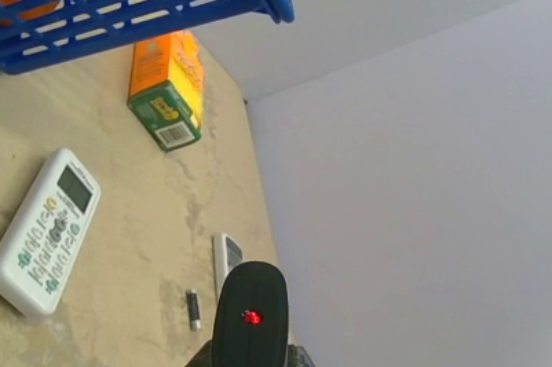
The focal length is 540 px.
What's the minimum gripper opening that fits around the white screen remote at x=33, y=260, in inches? 1.9 in
